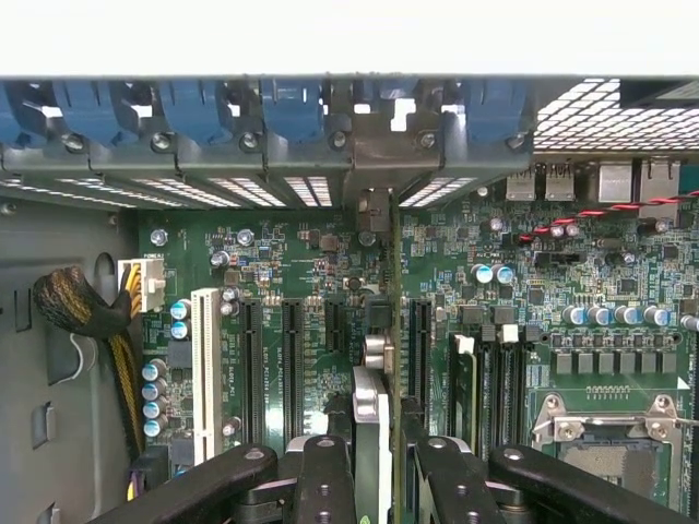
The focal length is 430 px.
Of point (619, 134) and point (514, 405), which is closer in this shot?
point (619, 134)

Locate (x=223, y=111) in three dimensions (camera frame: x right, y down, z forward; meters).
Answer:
(-0.026, -0.032, 0.089)

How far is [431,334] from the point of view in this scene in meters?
0.210

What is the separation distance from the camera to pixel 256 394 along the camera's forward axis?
8.23 inches

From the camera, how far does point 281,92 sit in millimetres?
83

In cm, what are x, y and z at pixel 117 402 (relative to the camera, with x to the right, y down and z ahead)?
(-10.8, 6.3, 20.0)

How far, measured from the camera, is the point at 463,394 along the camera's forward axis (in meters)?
0.191

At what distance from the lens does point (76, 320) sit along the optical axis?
0.141 m

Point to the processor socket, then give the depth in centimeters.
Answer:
(606,431), 21.2 centimeters

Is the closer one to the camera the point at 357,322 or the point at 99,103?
the point at 99,103

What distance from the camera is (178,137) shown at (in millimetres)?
97

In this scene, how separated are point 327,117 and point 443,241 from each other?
0.124 meters

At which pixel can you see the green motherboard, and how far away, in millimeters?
[272, 263], 208 millimeters

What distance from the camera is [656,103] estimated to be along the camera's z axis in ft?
0.262

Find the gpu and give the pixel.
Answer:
(372, 394)

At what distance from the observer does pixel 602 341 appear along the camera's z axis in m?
0.210

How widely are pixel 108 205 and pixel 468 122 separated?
0.482 ft

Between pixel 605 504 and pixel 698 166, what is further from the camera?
pixel 698 166

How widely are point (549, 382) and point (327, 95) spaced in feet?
0.605

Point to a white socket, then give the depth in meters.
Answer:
[204,361], 0.199 meters

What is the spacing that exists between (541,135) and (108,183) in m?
0.139
